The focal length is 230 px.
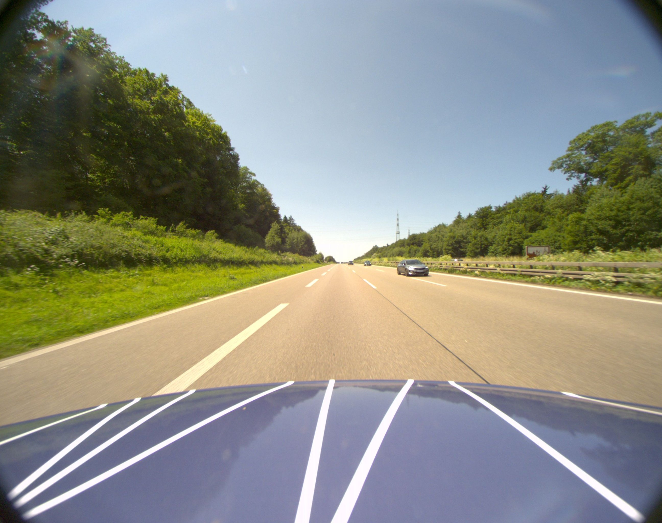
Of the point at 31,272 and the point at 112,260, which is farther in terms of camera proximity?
the point at 112,260

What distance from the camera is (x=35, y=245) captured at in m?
9.44

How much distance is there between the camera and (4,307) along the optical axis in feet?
22.9

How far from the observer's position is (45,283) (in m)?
8.76

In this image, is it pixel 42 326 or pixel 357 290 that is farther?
pixel 357 290

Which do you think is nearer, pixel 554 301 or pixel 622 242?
pixel 554 301

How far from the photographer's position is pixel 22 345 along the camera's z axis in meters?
4.84

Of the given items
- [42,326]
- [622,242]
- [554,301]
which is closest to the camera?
[42,326]

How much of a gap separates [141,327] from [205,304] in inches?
127

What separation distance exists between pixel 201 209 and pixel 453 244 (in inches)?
2877

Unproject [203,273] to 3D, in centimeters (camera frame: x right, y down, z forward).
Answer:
(-1000, 76, 1809)

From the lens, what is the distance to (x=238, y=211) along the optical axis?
210 ft

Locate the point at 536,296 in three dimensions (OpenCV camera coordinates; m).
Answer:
(8.12, 1.28, 9.24)

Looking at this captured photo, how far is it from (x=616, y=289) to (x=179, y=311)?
1654 centimetres

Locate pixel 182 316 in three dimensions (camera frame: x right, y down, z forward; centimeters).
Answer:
(-493, 173, 764)

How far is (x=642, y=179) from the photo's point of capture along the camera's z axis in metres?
34.7

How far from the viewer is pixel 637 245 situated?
3309 cm

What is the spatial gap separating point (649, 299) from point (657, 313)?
2073 millimetres

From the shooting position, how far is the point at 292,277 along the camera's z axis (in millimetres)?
25175

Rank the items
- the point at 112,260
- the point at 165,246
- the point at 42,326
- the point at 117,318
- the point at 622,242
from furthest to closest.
1. the point at 622,242
2. the point at 165,246
3. the point at 112,260
4. the point at 117,318
5. the point at 42,326

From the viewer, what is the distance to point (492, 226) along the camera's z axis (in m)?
76.9

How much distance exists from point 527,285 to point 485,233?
6349 centimetres

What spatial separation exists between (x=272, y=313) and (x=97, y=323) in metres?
4.74
